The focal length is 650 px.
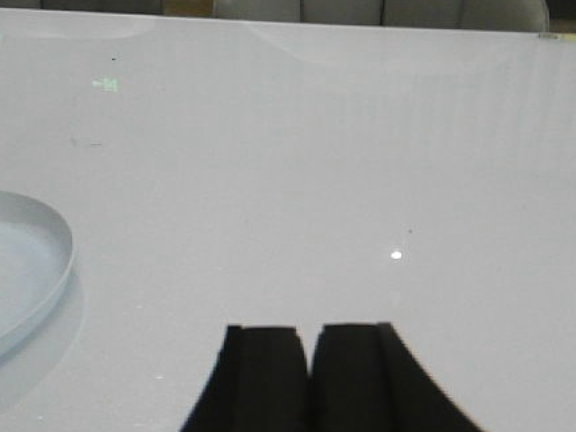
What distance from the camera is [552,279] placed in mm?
403

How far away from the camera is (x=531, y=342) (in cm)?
35.7

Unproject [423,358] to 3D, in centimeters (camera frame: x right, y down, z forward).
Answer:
(7.1, 7.4, 34.6)

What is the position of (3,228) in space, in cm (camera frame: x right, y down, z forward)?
(-19.1, 0.8, 44.9)

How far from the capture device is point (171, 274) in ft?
1.333

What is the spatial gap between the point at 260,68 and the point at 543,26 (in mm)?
418

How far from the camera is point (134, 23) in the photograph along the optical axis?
850 millimetres

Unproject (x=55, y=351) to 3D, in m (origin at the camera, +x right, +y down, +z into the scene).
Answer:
(-0.122, 0.071, 0.352)

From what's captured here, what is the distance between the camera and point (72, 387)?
1.083 ft

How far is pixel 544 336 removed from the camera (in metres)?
0.360

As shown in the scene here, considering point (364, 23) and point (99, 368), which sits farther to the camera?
point (364, 23)

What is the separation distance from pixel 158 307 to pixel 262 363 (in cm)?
29.1

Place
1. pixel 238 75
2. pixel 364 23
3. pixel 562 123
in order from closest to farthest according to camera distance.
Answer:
pixel 562 123 < pixel 238 75 < pixel 364 23

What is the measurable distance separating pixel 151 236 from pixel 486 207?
0.780 feet

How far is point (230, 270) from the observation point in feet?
1.341

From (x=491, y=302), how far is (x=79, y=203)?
0.290 metres

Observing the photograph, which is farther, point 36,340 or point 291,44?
point 291,44

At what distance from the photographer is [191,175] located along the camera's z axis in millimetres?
512

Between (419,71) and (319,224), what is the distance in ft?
1.093

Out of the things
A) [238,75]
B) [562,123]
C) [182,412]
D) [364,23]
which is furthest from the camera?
[364,23]

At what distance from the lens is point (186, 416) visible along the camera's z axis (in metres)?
0.315

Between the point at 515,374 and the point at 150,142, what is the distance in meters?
0.352

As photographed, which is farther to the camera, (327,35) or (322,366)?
(327,35)
